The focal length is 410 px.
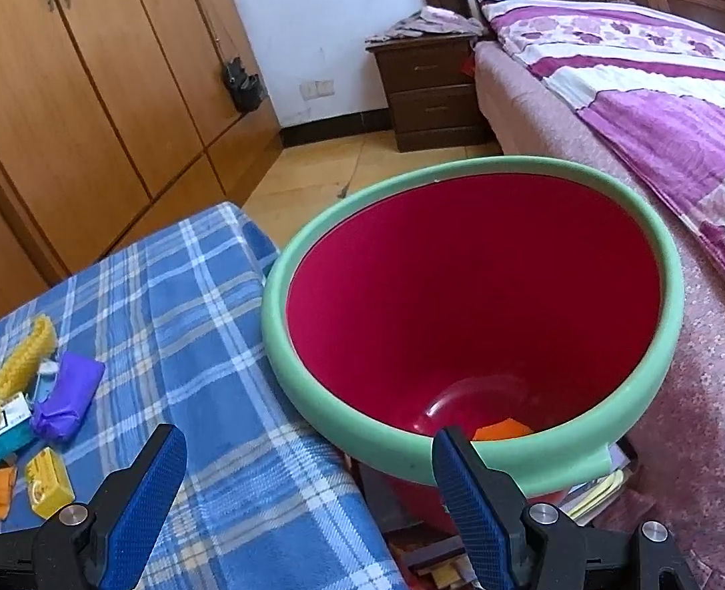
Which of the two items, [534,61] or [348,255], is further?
[534,61]

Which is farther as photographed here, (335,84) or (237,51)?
(335,84)

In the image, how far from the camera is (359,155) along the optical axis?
1881mm

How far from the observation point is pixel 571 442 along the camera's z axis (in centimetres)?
14.1

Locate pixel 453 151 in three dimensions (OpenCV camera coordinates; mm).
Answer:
(412, -632, 1716)

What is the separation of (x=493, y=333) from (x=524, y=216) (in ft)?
0.416

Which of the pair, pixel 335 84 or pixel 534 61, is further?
pixel 335 84

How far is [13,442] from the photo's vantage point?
0.651ft

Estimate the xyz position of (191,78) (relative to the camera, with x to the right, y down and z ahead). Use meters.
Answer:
(-0.619, -0.839, 1.318)

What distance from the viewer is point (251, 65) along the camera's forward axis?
1.800 m

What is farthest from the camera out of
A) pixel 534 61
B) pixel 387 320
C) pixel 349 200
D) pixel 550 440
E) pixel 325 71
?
pixel 325 71

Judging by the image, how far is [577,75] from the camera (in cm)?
77.9

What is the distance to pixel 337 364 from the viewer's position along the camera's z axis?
304 mm

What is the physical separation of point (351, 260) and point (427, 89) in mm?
1564

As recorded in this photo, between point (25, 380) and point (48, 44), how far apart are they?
98.6 centimetres

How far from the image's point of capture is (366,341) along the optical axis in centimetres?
34.5

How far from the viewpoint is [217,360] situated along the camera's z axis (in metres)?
0.246

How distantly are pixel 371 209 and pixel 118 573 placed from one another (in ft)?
0.944

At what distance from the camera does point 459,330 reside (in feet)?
1.280

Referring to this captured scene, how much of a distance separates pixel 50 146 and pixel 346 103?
156.7cm

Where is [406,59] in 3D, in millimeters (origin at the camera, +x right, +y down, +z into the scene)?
(207, -979, 1513)

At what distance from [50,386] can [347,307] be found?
0.252 meters

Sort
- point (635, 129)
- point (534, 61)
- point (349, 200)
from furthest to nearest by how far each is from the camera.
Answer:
1. point (534, 61)
2. point (635, 129)
3. point (349, 200)
